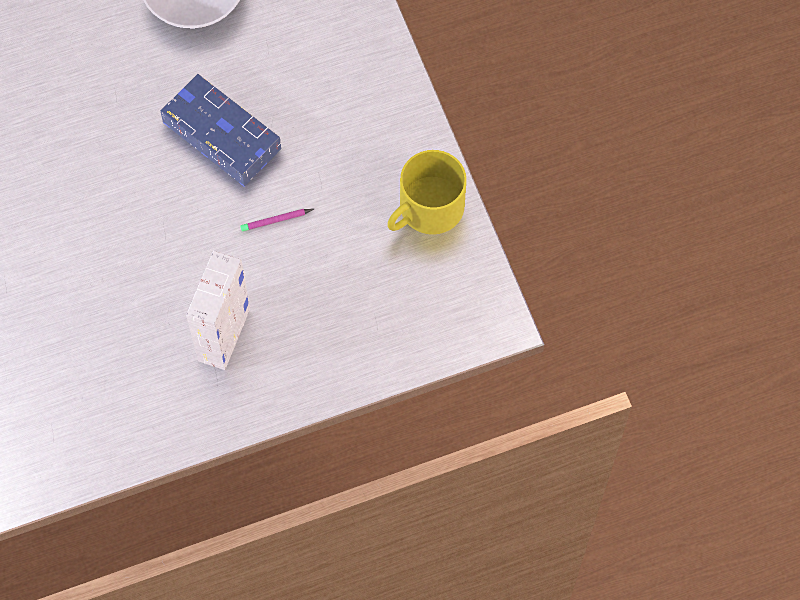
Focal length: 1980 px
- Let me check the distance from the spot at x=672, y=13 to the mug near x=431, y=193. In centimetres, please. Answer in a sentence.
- The spot at x=672, y=13 and the mug near x=431, y=193 are 120 cm apart.
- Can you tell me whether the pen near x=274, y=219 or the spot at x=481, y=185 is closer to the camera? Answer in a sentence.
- Looking at the pen near x=274, y=219 and the spot at x=481, y=185, what sits nearer the lens is the pen near x=274, y=219.
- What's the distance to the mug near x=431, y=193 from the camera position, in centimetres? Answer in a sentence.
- Relative to the camera, the mug near x=431, y=193 sits at a depth of 277 cm.
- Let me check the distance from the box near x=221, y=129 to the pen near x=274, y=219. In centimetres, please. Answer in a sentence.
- The box near x=221, y=129 and the pen near x=274, y=219 sit about 15 cm from each other.
